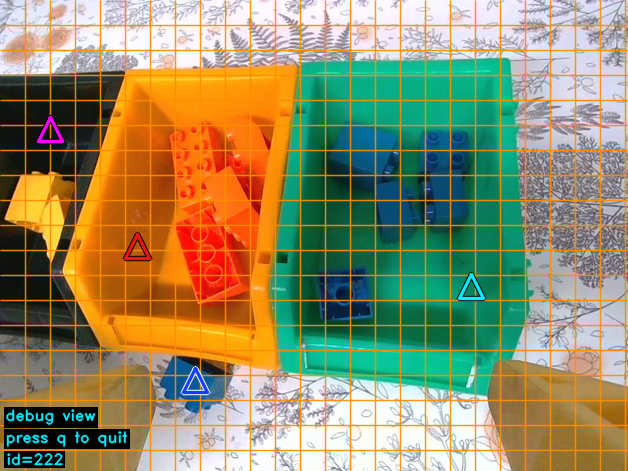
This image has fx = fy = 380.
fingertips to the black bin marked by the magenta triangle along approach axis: 10.4 in
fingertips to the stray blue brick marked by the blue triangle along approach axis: 4.1 in
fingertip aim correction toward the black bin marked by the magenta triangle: left 8.9 in, up 0.7 in
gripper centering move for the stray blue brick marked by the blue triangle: left 2.9 in, down 4.2 in
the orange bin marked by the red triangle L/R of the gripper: left
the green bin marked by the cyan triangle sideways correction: right 3.8 in
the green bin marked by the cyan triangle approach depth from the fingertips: 5.2 in
